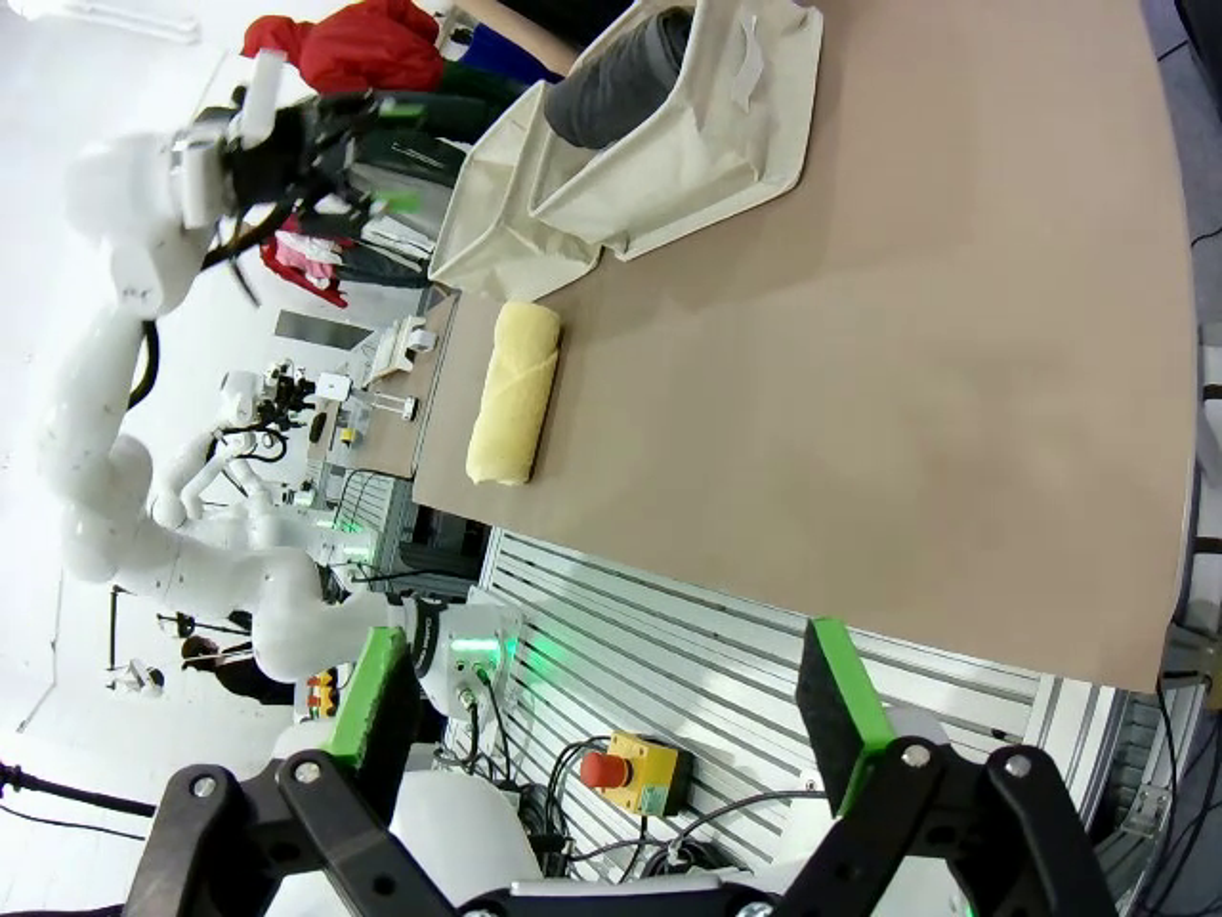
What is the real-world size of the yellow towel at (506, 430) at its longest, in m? 0.210 metres
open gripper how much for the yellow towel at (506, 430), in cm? 7.6 centimetres
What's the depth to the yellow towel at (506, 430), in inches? 30.7 inches
